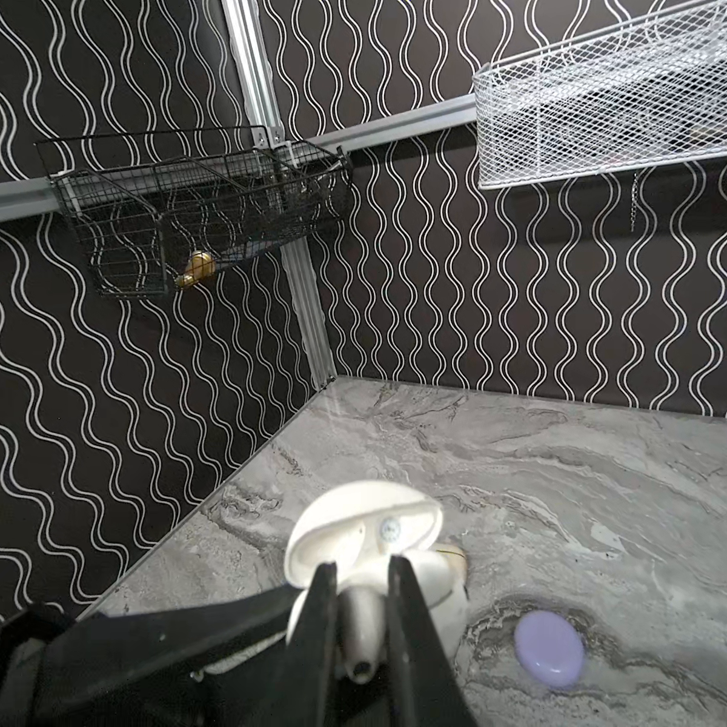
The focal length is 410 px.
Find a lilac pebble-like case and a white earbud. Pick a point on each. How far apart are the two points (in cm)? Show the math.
Lilac pebble-like case: at (549, 649), depth: about 30.7 cm
White earbud: at (362, 629), depth: about 8.5 cm
Gap across the image: about 21.1 cm
Depth gap = 30.7 - 8.5 = 22.2 cm
Total distance = sqrt(gap across the image^2 + depth gap^2) = sqrt(21.1^2 + 22.2^2) = 30.6 cm
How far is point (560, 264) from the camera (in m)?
0.573
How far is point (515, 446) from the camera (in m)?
0.537
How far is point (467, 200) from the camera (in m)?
0.602
